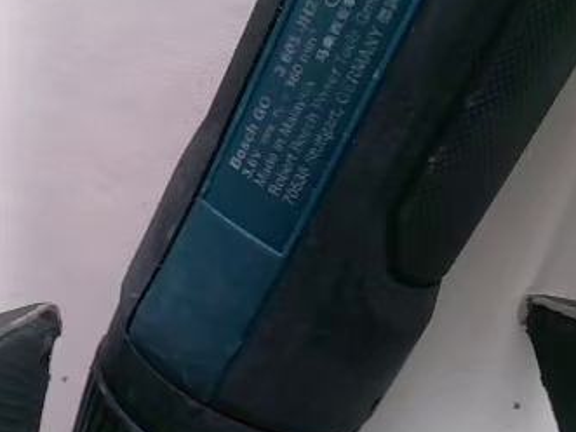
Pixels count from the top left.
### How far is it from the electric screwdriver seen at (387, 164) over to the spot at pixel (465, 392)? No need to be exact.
5 centimetres

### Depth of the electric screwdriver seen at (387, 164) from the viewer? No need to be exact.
7 centimetres

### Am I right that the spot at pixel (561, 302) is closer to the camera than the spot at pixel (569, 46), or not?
No

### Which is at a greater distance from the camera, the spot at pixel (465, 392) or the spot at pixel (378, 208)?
The spot at pixel (465, 392)

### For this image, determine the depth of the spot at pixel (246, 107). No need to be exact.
8 centimetres

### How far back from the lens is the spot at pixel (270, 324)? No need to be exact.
8 centimetres

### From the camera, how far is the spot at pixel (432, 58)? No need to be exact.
7 centimetres

